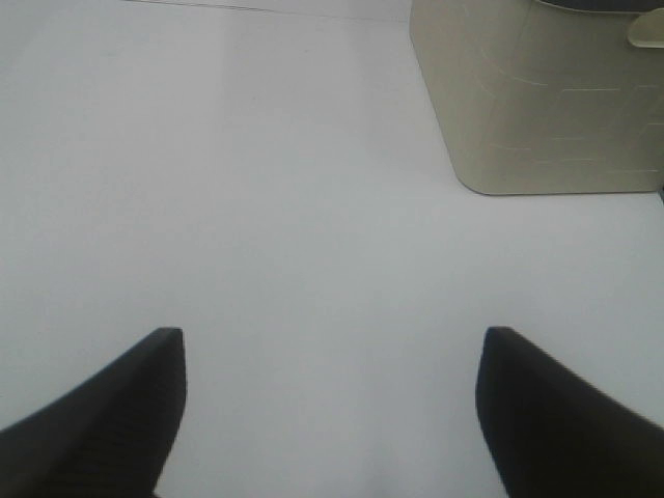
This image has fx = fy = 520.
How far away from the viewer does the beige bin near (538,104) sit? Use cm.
Its depth is about 39.1 cm.
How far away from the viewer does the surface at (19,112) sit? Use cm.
Its depth is about 51.7 cm.
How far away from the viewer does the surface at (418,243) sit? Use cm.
Its depth is about 44.0 cm.
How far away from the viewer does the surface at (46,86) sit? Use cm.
Its depth is about 54.4 cm.
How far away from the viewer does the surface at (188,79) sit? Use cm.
Its depth is about 56.6 cm.
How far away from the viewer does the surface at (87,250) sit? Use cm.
Its depth is about 41.6 cm.
